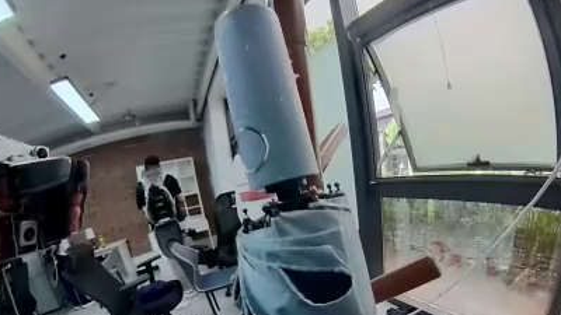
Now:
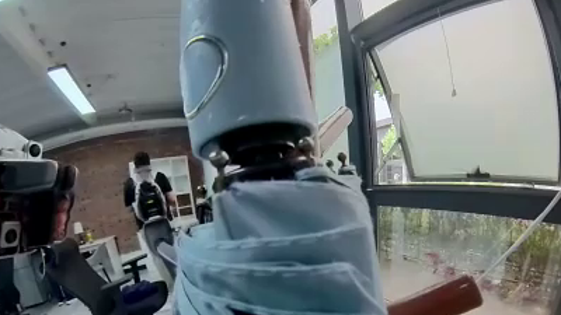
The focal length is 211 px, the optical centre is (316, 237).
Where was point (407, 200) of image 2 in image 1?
[410, 191]
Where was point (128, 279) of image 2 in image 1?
[143, 280]
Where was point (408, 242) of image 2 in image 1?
[415, 232]
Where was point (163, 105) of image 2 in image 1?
[165, 109]
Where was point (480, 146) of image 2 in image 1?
[479, 134]
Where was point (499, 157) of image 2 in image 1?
[499, 145]
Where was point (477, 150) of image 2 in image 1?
[476, 139]
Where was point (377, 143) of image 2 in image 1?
[379, 135]
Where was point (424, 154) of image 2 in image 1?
[424, 146]
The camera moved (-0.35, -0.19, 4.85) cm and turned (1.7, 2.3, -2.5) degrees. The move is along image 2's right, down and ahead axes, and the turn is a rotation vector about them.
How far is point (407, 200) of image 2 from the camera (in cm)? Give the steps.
In image 1: (410, 191)
Lens distortion: too large to triangulate
Depth by eye ≈ 93.3 cm
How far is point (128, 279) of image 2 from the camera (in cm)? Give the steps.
In image 1: (143, 280)
Lens distortion: too large to triangulate
Depth by eye ≈ 115.9 cm
